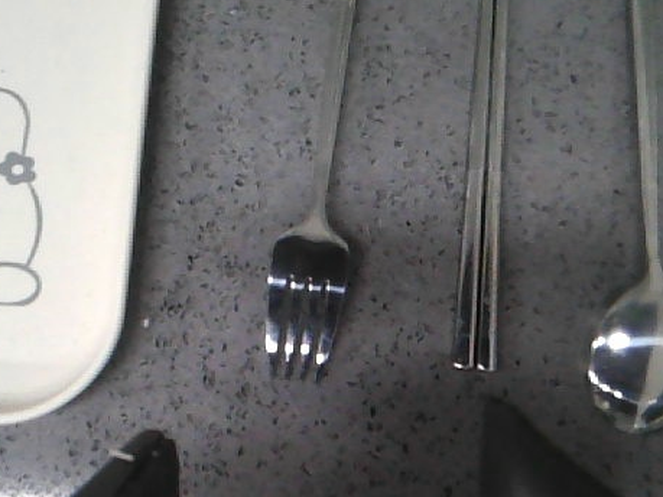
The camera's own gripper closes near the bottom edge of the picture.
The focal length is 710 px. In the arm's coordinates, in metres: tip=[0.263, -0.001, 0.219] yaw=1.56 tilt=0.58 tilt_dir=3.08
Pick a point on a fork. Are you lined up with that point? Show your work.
Fork: at (311, 257)
Going straight down, the gripper lands at: (327, 461)
Offset right in the picture ~ -0.004 m
Offset up in the picture ~ 0.061 m
Picture right, in the arm's axes = (cos(yaw), sin(yaw)) = (cos(1.56), sin(1.56)) = (0.011, 1.000)
Picture up, in the arm's axes = (-sin(yaw), cos(yaw)) = (-1.000, 0.011)
Move = offset right * picture right + offset up * picture up = -0.004 * (0.011, 1.000) + 0.061 * (-1.000, 0.011) = (-0.061, -0.003) m
New position = tip + move = (0.263, -0.001) + (-0.061, -0.003) = (0.202, -0.004) m
Distance to move = sqrt((-0.061)**2 + (-0.003)**2) = 0.061 m
Lined up (within 0.02 m)? 0.061 >= 0.02, so no
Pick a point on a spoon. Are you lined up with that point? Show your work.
Spoon: at (647, 347)
Going straight down, the gripper lands at: (327, 461)
Offset right in the picture ~ 0.105 m
Offset up in the picture ~ 0.033 m
Picture right, in the arm's axes = (cos(yaw), sin(yaw)) = (cos(1.56), sin(1.56)) = (0.011, 1.000)
Picture up, in the arm's axes = (-sin(yaw), cos(yaw)) = (-1.000, 0.011)
Move = offset right * picture right + offset up * picture up = 0.105 * (0.011, 1.000) + 0.033 * (-1.000, 0.011) = (-0.032, 0.105) m
New position = tip + move = (0.263, -0.001) + (-0.032, 0.105) = (0.231, 0.104) m
Distance to move = sqrt((-0.032)**2 + 0.105**2) = 0.110 m
Lined up (within 0.02 m)? 0.110 >= 0.02, so no
